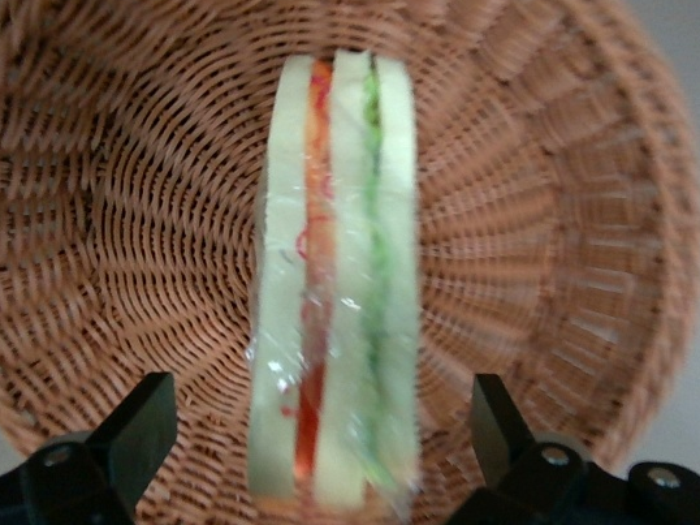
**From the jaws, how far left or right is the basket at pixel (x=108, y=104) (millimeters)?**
98 left

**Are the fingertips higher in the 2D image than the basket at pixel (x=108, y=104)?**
no

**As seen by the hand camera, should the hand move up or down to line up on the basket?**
up

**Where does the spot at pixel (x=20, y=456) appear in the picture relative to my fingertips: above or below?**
below

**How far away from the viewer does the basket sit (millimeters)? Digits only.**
216

